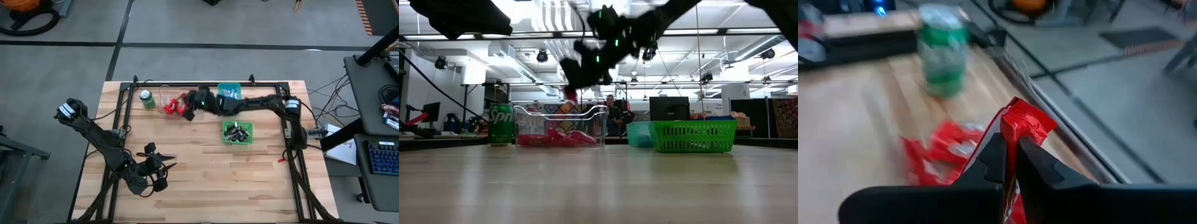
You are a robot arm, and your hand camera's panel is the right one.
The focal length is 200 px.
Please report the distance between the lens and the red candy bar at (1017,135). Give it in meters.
0.099
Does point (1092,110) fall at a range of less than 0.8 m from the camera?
no
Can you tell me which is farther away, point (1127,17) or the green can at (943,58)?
point (1127,17)
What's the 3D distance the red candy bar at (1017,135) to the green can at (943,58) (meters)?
0.199
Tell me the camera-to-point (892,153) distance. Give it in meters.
0.256
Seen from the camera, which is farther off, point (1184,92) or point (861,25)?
point (1184,92)
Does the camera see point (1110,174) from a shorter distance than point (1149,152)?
yes
